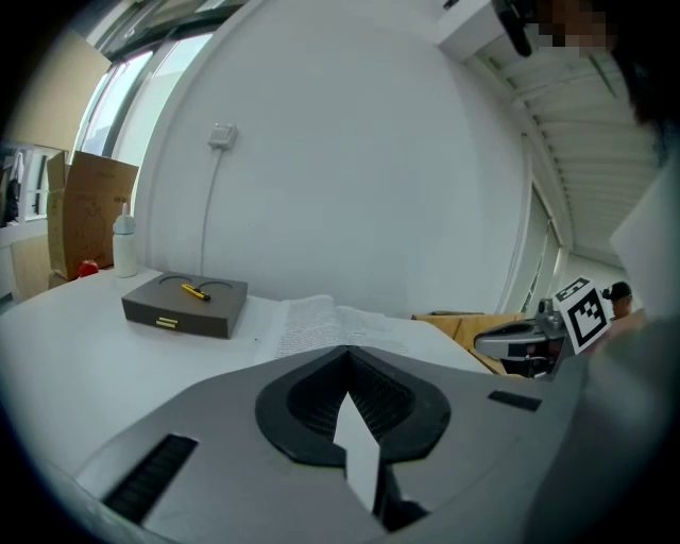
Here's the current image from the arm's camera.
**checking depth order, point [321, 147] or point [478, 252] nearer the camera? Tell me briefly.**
The nearer to the camera, of point [321, 147] and point [478, 252], is point [321, 147].

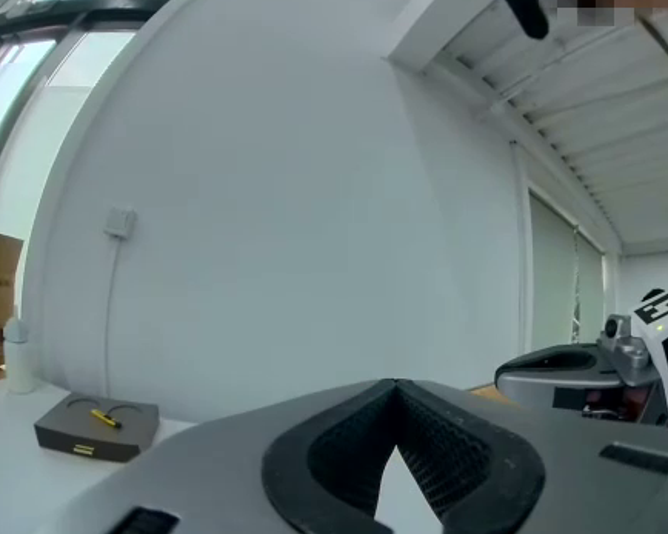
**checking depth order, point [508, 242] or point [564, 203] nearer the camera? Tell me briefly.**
The nearer to the camera, of point [508, 242] and point [564, 203], is point [508, 242].

